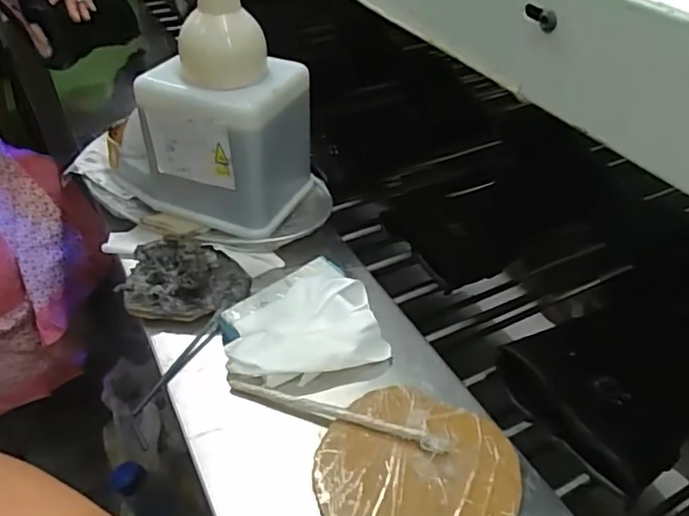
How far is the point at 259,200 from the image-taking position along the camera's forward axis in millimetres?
677

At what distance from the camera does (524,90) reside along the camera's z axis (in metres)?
0.397

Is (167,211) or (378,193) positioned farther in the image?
(378,193)

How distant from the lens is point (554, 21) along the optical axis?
35.4 cm

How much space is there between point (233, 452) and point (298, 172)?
17.62 inches

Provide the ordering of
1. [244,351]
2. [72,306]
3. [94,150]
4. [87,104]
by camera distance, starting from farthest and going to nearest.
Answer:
[87,104], [72,306], [94,150], [244,351]

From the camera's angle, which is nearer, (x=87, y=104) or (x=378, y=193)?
(x=378, y=193)

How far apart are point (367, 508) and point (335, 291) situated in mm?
211

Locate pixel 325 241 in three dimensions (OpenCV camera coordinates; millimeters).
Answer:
(-23, -20, 691)

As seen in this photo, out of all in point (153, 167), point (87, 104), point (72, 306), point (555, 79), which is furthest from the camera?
point (87, 104)

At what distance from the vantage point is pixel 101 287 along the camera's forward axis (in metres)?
1.048

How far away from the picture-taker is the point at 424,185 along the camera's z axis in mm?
757

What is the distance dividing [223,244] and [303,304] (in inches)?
5.23

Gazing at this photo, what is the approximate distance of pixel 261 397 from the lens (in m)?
0.510

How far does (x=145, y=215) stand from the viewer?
0.676 metres

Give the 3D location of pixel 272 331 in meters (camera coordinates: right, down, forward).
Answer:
(-0.068, 0.069, 0.543)

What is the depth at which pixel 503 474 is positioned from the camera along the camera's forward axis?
456 mm

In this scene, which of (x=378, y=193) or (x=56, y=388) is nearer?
(x=378, y=193)

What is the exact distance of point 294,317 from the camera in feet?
1.824

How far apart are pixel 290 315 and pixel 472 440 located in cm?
20.0

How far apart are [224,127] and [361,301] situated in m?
0.221

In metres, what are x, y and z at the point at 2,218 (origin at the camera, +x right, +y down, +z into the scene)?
(-0.557, -0.064, 0.943)

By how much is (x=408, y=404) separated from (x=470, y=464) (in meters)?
0.074
